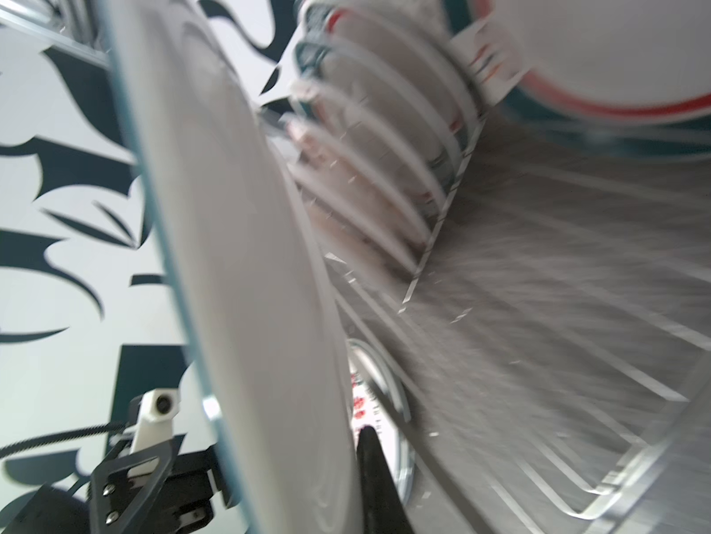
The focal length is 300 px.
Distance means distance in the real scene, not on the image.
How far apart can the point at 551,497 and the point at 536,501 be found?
0.53 inches

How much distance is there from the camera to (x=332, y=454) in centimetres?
6.8

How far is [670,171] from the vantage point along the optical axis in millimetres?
187

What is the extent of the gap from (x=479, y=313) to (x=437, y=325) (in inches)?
2.00

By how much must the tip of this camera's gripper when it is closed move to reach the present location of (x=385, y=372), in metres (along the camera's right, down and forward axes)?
(0.035, 0.060, 0.240)

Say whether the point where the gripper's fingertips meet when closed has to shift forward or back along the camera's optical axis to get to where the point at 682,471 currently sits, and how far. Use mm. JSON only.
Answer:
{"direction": "forward", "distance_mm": 75}

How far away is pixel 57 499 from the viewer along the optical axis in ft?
0.941

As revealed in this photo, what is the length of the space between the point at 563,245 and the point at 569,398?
10.4cm

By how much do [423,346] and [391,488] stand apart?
274 mm

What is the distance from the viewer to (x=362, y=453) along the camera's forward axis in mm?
77

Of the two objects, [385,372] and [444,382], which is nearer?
[444,382]

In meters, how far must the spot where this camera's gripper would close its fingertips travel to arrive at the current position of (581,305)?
0.207

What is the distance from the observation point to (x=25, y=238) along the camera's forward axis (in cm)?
46.6

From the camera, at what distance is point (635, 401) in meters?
0.188

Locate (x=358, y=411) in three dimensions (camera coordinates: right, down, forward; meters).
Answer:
(0.003, 0.169, 0.371)

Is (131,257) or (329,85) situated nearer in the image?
(329,85)

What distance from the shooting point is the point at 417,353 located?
0.334 metres

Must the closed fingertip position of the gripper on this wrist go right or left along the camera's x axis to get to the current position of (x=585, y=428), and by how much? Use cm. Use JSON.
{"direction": "right", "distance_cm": 16.0}

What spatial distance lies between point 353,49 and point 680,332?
0.259 meters

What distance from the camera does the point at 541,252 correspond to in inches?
9.56

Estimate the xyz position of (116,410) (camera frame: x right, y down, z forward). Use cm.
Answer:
(-43.2, 24.2, 53.0)

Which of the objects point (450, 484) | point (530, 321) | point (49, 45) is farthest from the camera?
point (49, 45)

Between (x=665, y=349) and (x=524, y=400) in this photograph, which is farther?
(x=524, y=400)

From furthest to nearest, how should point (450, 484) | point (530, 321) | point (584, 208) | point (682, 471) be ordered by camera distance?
point (450, 484)
point (530, 321)
point (584, 208)
point (682, 471)

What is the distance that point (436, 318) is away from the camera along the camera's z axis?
320 mm

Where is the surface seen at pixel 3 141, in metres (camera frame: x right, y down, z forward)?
(-0.547, -0.183, 0.454)

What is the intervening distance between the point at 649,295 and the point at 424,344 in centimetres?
18.8
